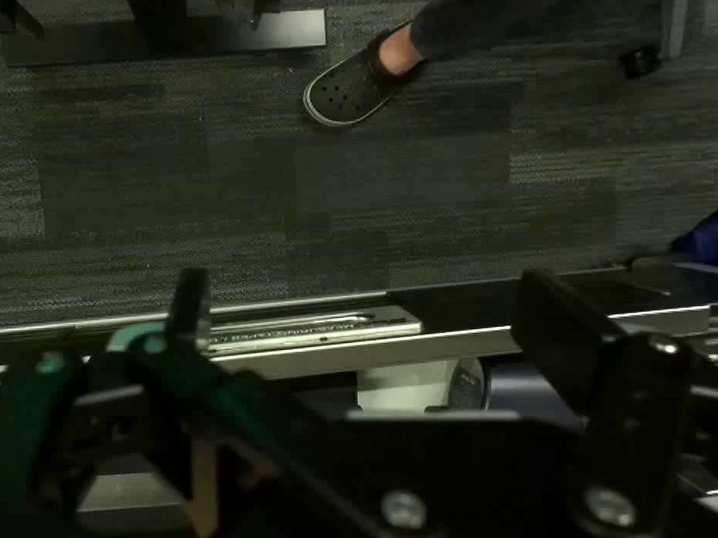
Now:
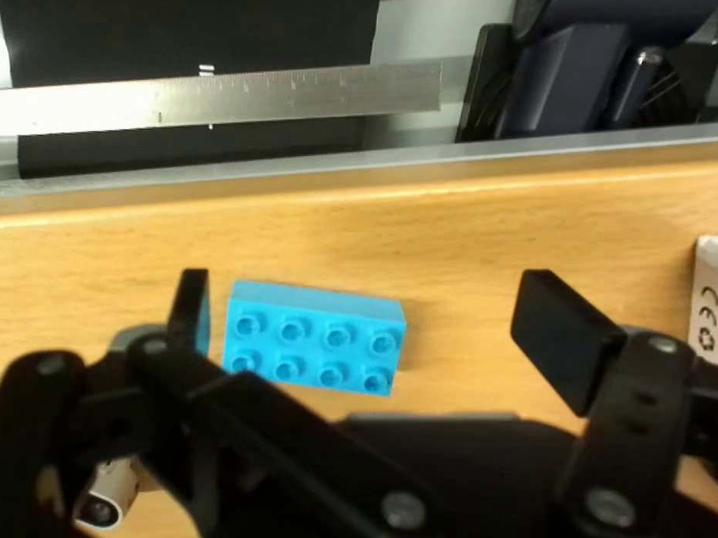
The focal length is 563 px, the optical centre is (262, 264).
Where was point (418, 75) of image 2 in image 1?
hidden
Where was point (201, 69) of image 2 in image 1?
hidden
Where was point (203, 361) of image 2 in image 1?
on the gripper
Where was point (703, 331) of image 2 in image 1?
out of view
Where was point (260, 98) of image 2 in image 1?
hidden
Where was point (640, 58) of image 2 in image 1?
hidden
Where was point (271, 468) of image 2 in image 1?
on the gripper
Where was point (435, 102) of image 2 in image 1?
hidden
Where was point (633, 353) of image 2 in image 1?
on the gripper
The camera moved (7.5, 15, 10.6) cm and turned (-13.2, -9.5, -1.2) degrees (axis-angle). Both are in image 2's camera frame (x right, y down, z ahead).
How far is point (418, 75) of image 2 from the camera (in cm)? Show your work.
Same point in image 1: hidden, so can't triangulate
Estimated depth ≈ 29.0 cm
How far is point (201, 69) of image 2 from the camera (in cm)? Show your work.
Same point in image 1: hidden, so can't triangulate
Estimated depth ≈ 30.1 cm
